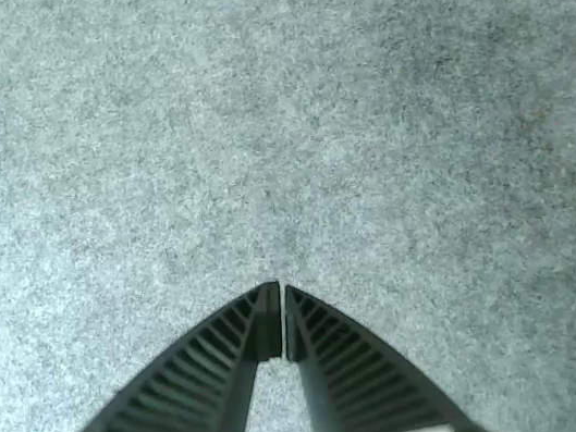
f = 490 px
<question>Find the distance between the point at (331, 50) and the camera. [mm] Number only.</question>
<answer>262</answer>
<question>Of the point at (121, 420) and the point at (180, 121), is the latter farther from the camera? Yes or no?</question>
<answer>yes</answer>
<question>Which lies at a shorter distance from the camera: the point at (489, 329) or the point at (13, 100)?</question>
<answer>point at (489, 329)</answer>
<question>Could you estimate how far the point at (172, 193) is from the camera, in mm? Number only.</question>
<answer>284</answer>
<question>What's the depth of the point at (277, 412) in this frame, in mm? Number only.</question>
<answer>279</answer>
